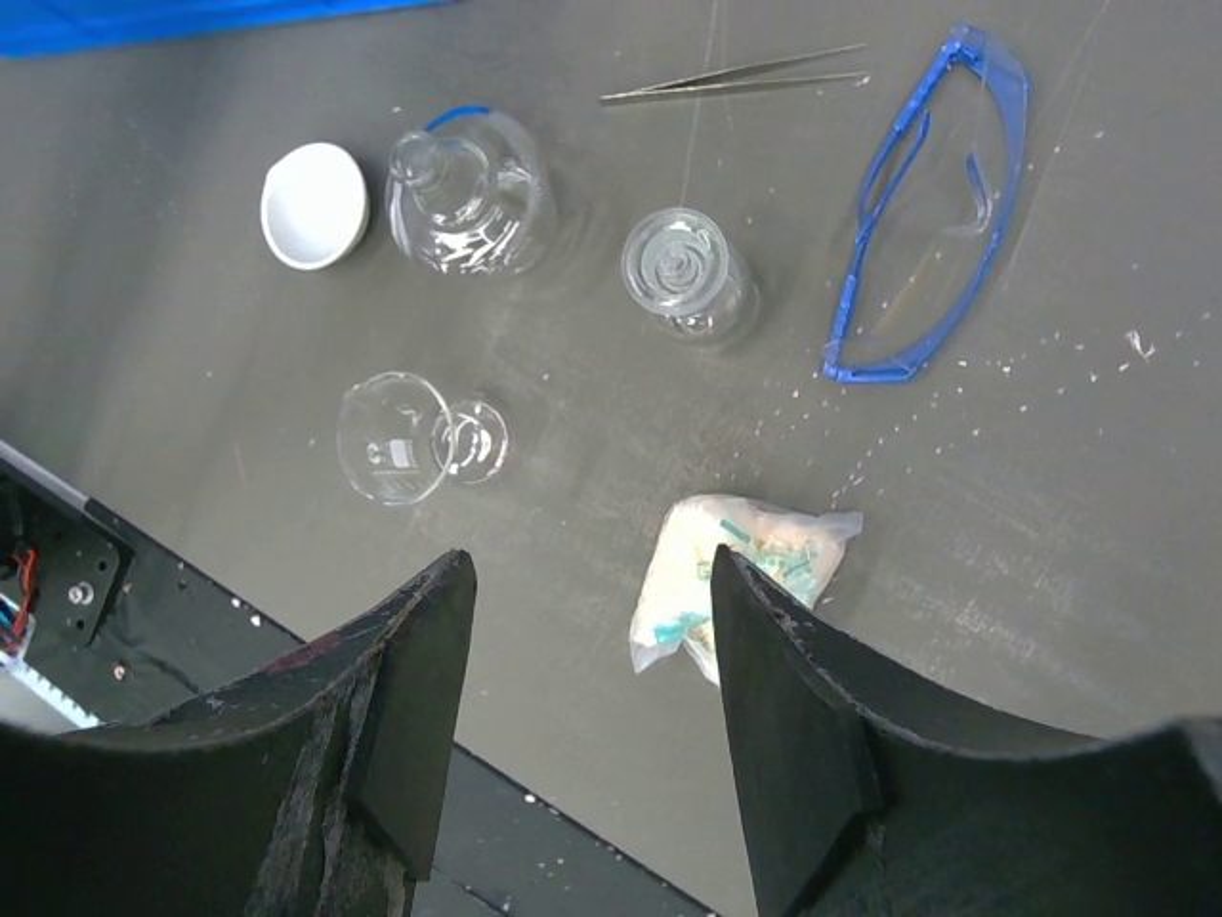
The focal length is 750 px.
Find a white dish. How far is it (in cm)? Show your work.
Position in the image: (316, 199)
Endpoints: (314, 144), (314, 268)
Span in the image = 268 - 144 = 124 px
True span ≈ 6.5 cm
Distance = focal length × true span / span in the image = 750 × 6.5 / 124 = 39.3 cm
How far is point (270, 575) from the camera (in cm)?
42.2
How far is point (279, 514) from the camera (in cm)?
42.1
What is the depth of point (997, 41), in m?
0.315
